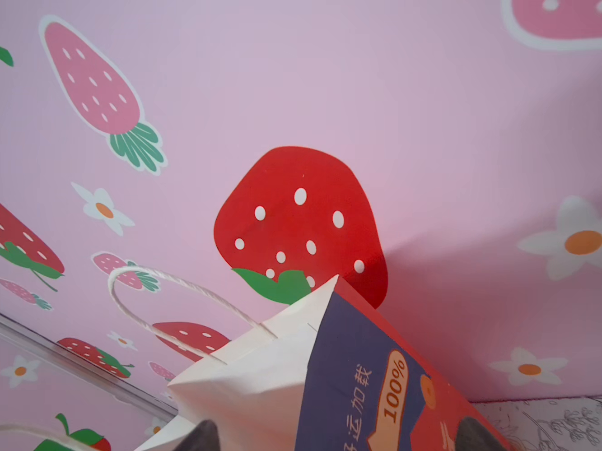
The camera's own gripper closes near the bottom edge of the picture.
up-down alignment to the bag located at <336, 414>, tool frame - down by 0.031 m
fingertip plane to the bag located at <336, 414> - 0.034 m
